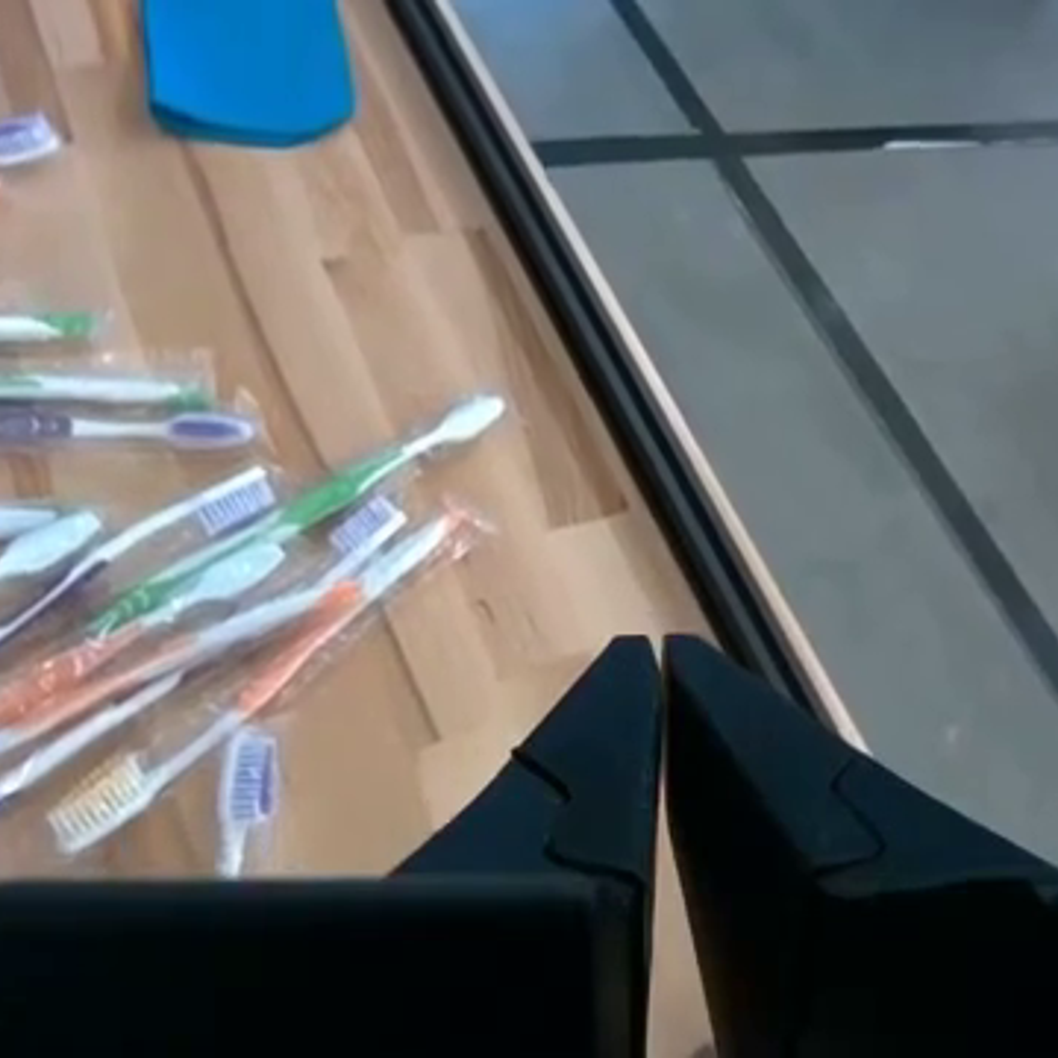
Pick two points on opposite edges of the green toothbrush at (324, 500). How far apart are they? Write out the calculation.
Real size ≈ 18.5 cm
Opposite edges: (91, 630), (504, 400)
Apparent size = √((504 - 91)² + (630 - 400)²) = 473 px
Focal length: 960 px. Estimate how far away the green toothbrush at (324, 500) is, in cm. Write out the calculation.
Depth = focal length · real size / apparent size = 960 · 18.5 / 473 = 37.5 cm
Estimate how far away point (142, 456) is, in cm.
36.8
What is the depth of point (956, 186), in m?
2.271
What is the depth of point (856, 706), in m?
1.452
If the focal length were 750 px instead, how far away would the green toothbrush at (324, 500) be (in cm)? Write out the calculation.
Depth = focal length · real size / apparent size = 750 · 18.5 / 473 = 29.3 cm
